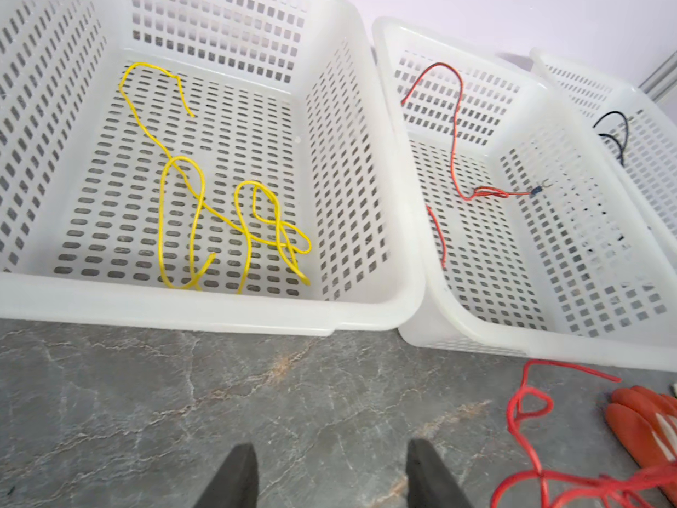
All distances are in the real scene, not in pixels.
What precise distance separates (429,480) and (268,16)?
412mm

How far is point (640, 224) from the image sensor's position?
0.360 metres

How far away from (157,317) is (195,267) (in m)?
0.127

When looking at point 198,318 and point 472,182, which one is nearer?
point 198,318

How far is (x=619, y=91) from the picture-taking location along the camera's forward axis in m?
0.624

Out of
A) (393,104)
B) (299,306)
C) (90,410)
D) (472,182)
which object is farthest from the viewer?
(472,182)

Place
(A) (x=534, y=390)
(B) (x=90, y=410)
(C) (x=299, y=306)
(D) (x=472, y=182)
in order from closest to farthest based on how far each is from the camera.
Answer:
1. (C) (x=299, y=306)
2. (B) (x=90, y=410)
3. (A) (x=534, y=390)
4. (D) (x=472, y=182)

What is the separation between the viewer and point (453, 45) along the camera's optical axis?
42.7 centimetres

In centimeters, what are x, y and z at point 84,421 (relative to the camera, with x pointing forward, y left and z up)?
(20.9, 14.8, -9.1)

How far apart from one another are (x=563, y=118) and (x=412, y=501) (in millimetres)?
483

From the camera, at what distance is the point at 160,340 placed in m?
0.247

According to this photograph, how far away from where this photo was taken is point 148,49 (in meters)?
0.370

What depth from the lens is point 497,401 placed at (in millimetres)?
325

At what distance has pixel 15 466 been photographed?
0.188 m

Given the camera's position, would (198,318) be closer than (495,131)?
Yes

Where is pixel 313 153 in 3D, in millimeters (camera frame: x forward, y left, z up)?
(370, 26, 94)

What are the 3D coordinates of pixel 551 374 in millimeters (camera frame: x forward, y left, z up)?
(365, -205, -109)

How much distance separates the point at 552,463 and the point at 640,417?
0.108m

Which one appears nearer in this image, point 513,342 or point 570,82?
point 513,342

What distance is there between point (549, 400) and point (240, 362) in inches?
10.90

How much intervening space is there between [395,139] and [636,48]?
61.9cm

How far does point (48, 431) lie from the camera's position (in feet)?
0.657

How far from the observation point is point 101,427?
0.210 metres
